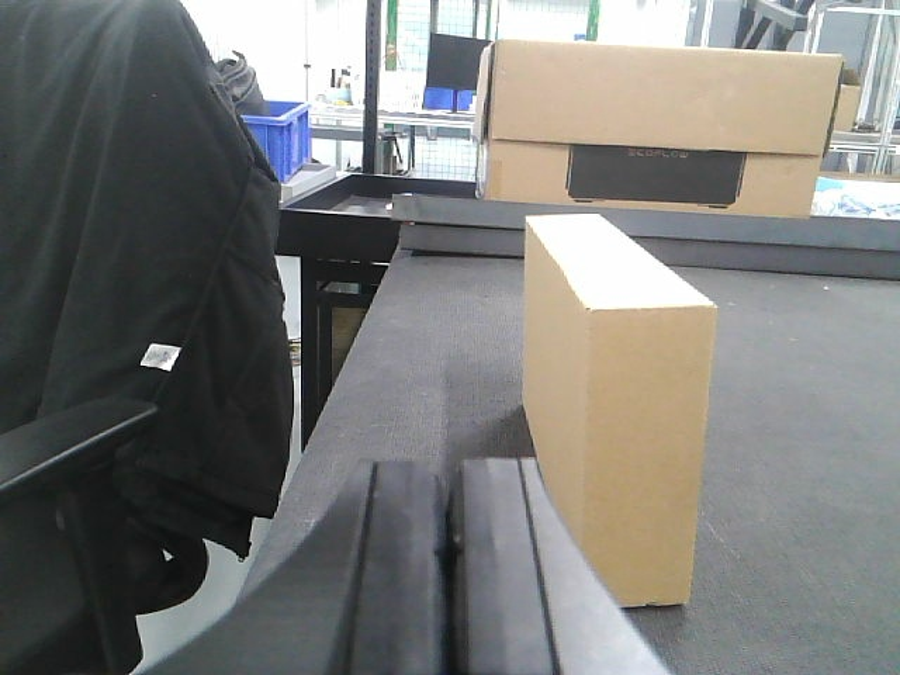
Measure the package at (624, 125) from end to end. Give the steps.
True size ≈ 48.0 cm
Endpoints: (477, 118), (828, 136)
Apparent size = √((828 − 477)² + (136 − 118)²) = 351 px
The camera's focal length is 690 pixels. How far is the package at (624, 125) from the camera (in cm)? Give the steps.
Depth = focal length × true size ÷ apparent size = 690 × 48.0 ÷ 351 = 94.4 cm
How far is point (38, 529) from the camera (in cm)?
89.0
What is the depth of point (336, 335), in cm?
163.4
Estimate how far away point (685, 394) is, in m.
0.30
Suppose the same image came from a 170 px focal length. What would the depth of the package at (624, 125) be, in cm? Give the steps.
Depth = focal length × true size ÷ apparent size = 170 × 48.0 ÷ 351 = 23.2 cm
